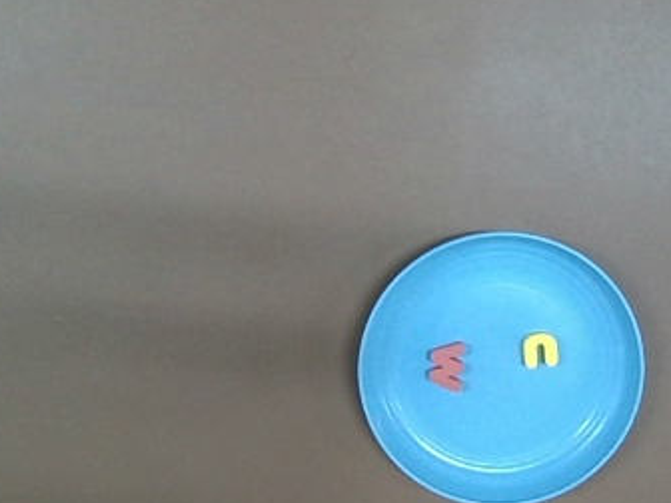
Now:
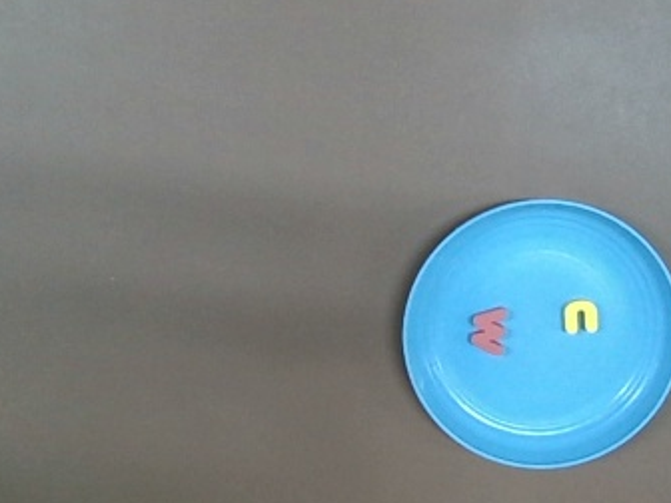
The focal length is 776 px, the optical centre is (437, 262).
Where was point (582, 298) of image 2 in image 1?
[541, 331]
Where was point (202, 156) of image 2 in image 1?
[149, 191]
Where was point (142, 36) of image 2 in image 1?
[86, 69]
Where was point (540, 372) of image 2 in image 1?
[500, 407]
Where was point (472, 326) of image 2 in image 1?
[429, 362]
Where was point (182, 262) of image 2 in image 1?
[129, 300]
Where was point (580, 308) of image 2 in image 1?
[539, 341]
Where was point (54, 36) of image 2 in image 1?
out of view
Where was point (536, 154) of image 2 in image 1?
[491, 186]
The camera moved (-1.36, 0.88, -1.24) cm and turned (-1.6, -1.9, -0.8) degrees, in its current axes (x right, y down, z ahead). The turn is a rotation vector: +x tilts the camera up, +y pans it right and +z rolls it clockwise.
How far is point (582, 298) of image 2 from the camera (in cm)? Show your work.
Match in image 1: (541, 331)
Lens distortion: small
Corrected for the turn = (541, 331) rotated by (1.6, 1.9, 0.8) degrees = (566, 311)
Shift in x = 566 - 582 = -16 px
Pixels from centre = 566 - 437 = 129 px
Depth = (focal length · move right - pixels from centre · move ahead) / shift = (776 · (-1.36) - 129 · (-1.24)) / (-16) = (-1055.36 - (-159.96)) / (-16) = -895.4 / (-16) = 56.0 cm
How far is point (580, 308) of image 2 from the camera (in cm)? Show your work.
Match in image 1: (539, 341)
Lens distortion: small
Corrected for the turn = (539, 341) rotated by (1.6, 1.9, 0.8) degrees = (564, 321)
Shift in x = 564 - 580 = -16 px
Pixels from centre = 564 - 437 = 127 px
Depth = (focal length · move right - pixels from centre · move ahead) / shift = (776 · (-1.36) - 127 · (-1.24)) / (-16) = (-1055.36 - (-157.48)) / (-16) = -897.88 / (-16) = 56.1 cm
